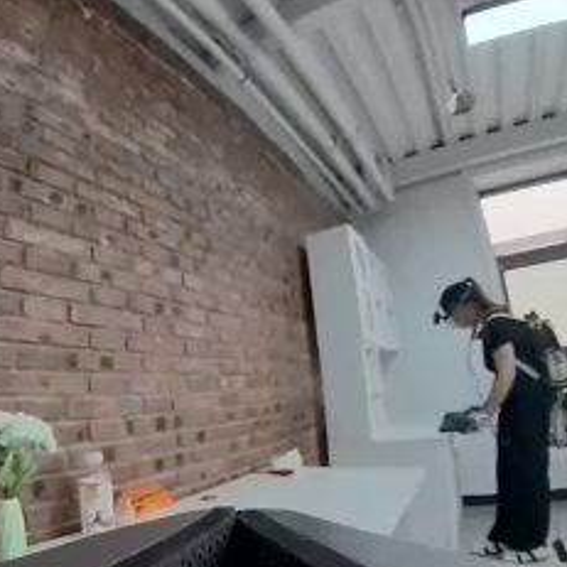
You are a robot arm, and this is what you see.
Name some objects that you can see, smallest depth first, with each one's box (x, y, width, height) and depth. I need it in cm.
white bottle: [76, 452, 39, 81], 75.1 cm
white cabinet: [307, 226, 152, 324], 187.8 cm

